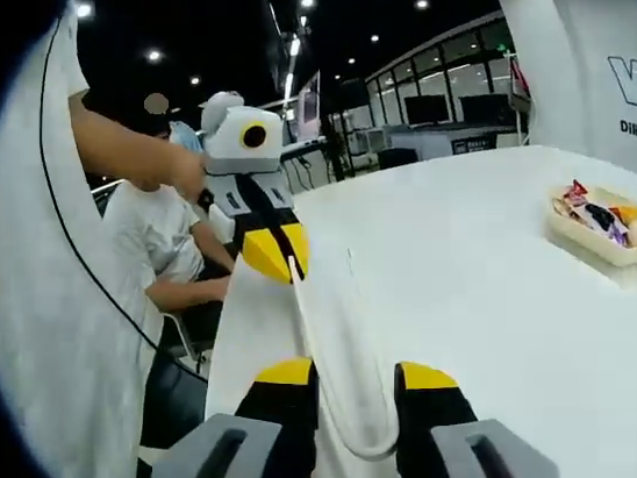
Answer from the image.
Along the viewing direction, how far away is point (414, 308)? 17.8 centimeters
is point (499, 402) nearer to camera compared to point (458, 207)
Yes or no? Yes
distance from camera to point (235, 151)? 20.2 centimeters
